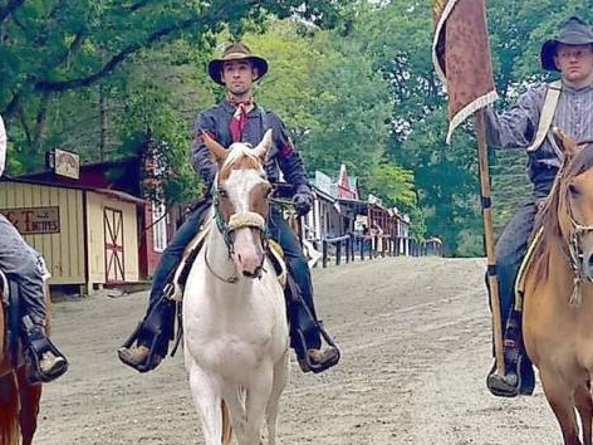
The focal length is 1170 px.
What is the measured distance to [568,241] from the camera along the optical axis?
6661mm

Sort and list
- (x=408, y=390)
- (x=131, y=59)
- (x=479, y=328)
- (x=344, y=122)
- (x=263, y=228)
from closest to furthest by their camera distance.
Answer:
(x=263, y=228), (x=408, y=390), (x=479, y=328), (x=131, y=59), (x=344, y=122)

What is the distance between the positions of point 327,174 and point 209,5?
138 ft

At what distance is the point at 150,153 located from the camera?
31804 millimetres

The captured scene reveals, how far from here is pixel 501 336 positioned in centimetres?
775

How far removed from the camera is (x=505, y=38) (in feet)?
218

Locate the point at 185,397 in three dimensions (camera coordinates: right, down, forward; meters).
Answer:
(-1.21, 1.91, 12.70)

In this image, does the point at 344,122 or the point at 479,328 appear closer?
the point at 479,328

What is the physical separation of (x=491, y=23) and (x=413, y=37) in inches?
263

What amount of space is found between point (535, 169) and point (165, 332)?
276 cm

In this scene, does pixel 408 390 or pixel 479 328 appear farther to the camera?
pixel 479 328

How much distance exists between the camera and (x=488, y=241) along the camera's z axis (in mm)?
8180

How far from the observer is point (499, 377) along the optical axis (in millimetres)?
7602

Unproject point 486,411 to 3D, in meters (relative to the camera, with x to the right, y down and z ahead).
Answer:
(1.77, 1.76, 11.00)

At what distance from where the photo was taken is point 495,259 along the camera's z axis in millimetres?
7881

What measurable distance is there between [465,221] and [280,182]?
68727mm

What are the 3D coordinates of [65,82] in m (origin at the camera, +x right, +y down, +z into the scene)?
(-4.82, -2.93, 24.15)

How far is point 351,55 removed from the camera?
233 ft

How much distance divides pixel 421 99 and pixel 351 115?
374 inches

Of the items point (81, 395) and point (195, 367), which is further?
point (81, 395)

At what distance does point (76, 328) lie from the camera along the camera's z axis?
72.6 feet

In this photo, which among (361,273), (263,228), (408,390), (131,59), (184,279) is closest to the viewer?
(263,228)

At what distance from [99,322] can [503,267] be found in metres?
16.5
